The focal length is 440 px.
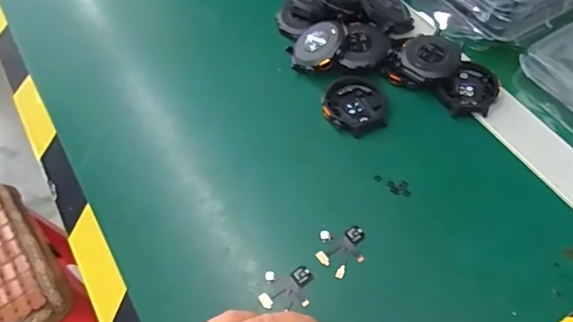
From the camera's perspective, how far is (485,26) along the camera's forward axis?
374mm

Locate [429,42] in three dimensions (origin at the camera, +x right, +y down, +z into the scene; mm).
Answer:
(121, -98, 366)

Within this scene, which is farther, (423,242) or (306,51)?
(306,51)

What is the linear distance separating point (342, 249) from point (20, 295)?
0.54m

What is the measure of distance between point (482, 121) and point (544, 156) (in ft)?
0.17

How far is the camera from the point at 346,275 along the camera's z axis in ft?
0.92

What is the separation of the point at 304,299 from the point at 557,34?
320 mm

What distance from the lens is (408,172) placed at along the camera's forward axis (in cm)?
31.9

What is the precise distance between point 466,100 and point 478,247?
0.420 ft

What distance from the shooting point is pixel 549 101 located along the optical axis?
1.150ft

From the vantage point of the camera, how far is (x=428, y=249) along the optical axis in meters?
0.28

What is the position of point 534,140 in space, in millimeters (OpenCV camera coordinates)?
(192, -16, 323)

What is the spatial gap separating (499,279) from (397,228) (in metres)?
0.07

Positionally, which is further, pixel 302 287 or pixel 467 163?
pixel 467 163

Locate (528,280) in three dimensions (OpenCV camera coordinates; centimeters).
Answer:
(15.6, 7.7, 26.3)

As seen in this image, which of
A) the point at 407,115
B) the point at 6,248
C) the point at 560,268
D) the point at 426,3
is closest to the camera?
the point at 560,268

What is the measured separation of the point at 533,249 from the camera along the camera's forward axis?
273 millimetres

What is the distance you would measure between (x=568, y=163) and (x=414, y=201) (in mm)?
122

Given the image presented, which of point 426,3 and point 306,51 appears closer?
point 306,51

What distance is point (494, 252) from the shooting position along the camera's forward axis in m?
0.27

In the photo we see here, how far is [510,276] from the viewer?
265 millimetres

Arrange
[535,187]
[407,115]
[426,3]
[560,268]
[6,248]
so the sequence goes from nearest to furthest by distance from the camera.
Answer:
[560,268] → [535,187] → [407,115] → [426,3] → [6,248]

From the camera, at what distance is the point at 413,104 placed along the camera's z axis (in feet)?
1.17
